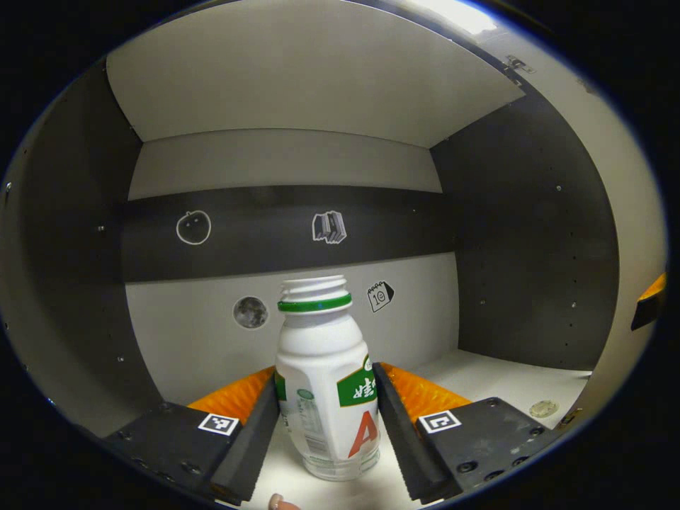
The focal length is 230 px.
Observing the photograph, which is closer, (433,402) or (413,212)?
(433,402)

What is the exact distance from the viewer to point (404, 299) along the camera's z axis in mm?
269

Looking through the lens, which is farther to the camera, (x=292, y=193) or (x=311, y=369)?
(x=292, y=193)

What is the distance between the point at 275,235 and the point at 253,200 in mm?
49

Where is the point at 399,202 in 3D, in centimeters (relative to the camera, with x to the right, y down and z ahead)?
(7.8, -7.6, 27.9)

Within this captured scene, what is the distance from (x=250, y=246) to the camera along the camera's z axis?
21.2 centimetres

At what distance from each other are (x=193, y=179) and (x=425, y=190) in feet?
0.987

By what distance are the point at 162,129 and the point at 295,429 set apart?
0.382 metres

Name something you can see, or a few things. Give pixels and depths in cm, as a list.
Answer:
- bottle (328, 382): 9.4 cm

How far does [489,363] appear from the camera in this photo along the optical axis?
0.841 feet

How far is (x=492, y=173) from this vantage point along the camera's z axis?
253mm

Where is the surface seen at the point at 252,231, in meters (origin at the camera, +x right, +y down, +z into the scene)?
(-0.088, -0.027, 0.214)

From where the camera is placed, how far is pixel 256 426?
0.212 feet

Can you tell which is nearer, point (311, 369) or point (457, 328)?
point (311, 369)

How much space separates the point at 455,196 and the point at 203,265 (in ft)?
1.227

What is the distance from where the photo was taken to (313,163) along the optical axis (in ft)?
0.804

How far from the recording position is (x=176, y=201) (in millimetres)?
189

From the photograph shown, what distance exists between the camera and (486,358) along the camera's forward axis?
0.273 meters
